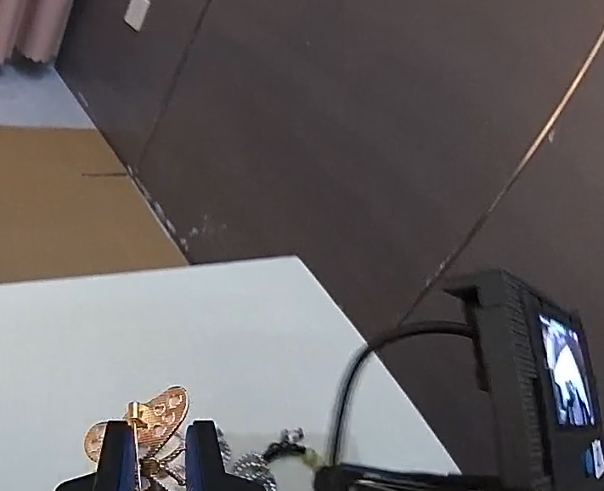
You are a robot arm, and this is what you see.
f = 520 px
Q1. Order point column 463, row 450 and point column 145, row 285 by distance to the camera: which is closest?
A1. point column 145, row 285

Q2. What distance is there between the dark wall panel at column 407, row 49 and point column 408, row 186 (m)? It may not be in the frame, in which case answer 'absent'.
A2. approximately 0.207 metres

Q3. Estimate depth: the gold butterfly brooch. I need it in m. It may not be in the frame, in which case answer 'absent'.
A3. approximately 0.113 metres

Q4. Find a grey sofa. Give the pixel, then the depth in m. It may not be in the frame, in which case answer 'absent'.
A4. absent

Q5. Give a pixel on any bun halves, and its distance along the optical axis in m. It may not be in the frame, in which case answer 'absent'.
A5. absent

